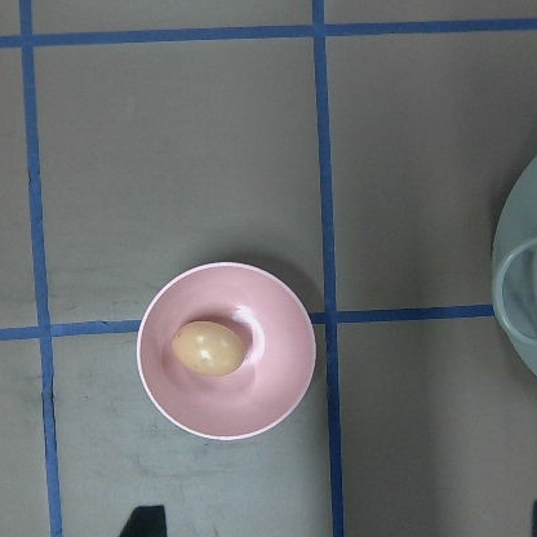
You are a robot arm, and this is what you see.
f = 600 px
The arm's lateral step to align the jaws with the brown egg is 8.2 cm left.
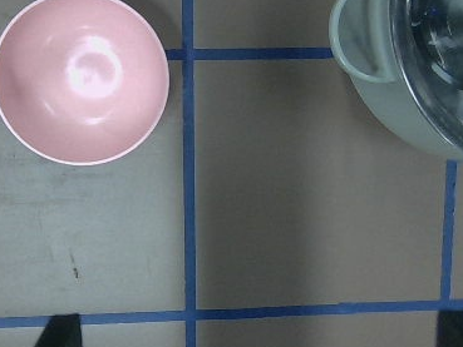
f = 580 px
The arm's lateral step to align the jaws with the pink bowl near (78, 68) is 12.3 cm left.
